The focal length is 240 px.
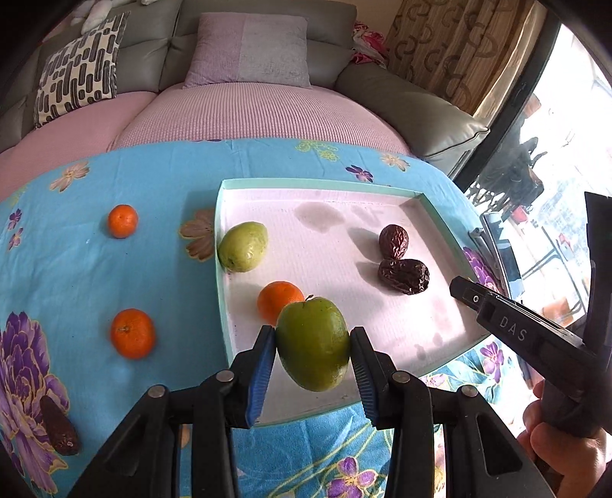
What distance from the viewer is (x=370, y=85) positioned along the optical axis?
630 millimetres

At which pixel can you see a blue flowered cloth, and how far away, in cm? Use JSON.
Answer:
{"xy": [114, 276], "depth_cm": 16.4}

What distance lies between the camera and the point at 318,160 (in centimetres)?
34.2

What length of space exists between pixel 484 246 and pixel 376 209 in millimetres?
236

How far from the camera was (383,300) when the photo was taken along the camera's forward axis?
224 millimetres

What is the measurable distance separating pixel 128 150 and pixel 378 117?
667 millimetres

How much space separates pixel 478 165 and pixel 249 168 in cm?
106.5

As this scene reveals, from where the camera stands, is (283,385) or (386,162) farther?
(386,162)

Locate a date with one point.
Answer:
[59, 425]

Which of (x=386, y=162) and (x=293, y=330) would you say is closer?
(x=293, y=330)

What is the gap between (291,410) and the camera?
0.15 meters

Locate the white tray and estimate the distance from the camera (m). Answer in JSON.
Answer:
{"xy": [325, 245], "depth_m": 0.244}

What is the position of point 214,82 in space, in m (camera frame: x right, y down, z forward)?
(-0.283, -0.552, 0.486)

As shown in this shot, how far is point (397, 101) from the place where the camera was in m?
0.56

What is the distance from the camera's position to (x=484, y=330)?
0.762 ft

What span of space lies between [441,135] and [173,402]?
720 mm

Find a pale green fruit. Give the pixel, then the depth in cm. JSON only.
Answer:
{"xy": [242, 247], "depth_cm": 17.6}

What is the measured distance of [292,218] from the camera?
25.4 centimetres

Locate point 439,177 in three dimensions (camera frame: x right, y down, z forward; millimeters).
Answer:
(299, -213, 453)

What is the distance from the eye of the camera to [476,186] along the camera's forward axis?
1.01m

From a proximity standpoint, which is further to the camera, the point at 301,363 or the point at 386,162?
the point at 386,162
